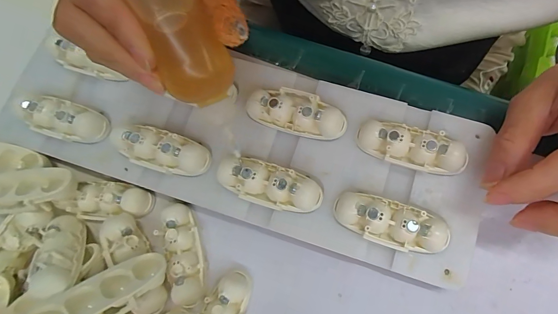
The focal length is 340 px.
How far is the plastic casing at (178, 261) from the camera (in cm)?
21.0
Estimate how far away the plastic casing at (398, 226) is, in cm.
18.9
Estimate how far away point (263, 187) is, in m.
0.192
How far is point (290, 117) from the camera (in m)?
0.201
